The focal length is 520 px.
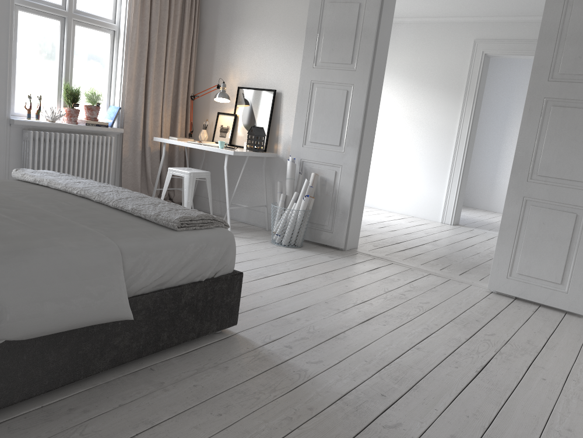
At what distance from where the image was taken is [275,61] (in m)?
5.11

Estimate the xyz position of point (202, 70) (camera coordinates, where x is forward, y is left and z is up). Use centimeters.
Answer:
(569, 99, 163)

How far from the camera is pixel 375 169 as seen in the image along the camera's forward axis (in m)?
7.88

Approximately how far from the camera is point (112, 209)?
248cm

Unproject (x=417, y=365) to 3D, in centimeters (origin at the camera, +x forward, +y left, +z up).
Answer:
(252, -61, -71)

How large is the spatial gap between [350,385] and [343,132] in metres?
2.85

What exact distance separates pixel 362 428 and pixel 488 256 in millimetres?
3942

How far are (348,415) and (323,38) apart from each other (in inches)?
140

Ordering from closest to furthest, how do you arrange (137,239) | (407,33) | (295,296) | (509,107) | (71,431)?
(71,431)
(137,239)
(295,296)
(407,33)
(509,107)

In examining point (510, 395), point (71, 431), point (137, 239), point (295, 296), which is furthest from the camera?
point (295, 296)

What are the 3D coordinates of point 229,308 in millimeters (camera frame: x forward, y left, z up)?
(2548, 306, -441)

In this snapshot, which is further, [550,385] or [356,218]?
[356,218]

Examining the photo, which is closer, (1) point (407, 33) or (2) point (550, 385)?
(2) point (550, 385)

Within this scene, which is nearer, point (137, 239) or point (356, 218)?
point (137, 239)

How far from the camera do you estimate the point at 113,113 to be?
5.07 m

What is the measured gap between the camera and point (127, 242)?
6.68ft

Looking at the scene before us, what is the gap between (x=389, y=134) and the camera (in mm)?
7711

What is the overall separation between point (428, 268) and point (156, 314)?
291 centimetres

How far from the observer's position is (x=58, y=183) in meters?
2.79

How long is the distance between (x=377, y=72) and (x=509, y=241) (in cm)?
184

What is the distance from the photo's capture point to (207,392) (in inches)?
79.4

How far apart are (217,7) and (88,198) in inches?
141

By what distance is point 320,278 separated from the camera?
3793 millimetres
